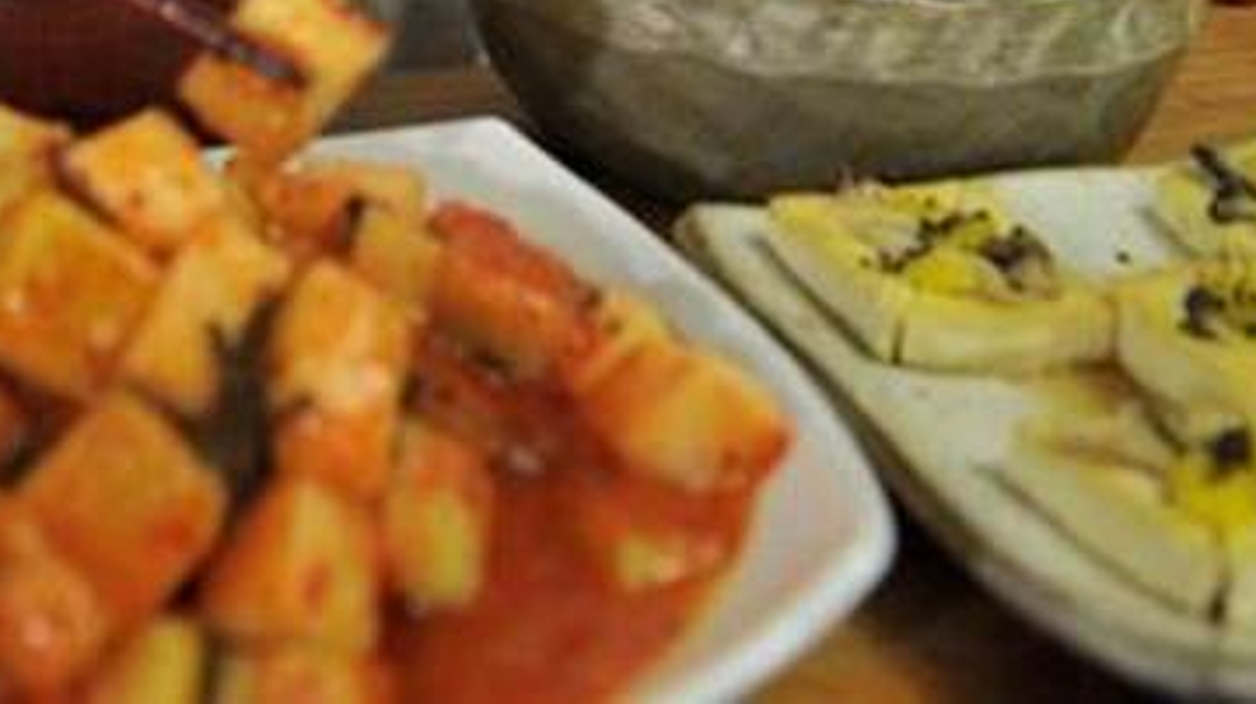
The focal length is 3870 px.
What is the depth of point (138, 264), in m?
0.636
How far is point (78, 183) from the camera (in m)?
0.648
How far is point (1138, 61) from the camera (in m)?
0.789
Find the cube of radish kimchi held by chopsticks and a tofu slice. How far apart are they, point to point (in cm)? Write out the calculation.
Cube of radish kimchi held by chopsticks: at (306, 43), depth: about 68.2 cm
Tofu slice: at (939, 278), depth: about 71.1 cm
Gap across the image: about 12.5 cm
Depth gap = 71.1 - 68.2 = 2.9 cm
Distance = sqrt(gap across the image^2 + depth gap^2) = sqrt(12.5^2 + 2.9^2) = 12.8 cm
